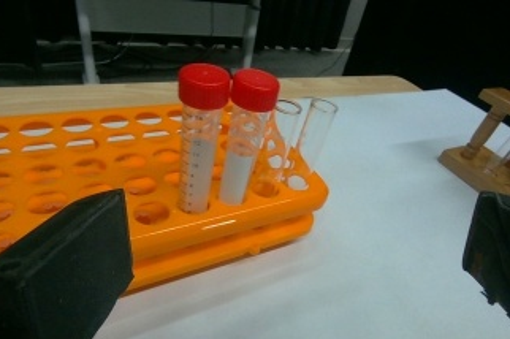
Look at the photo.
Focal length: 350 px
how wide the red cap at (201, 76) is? Roughly 0.019 meters.
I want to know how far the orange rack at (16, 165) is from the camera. Roughly 0.183 meters.
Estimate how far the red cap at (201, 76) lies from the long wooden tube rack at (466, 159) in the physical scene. Roughly 0.327 meters.
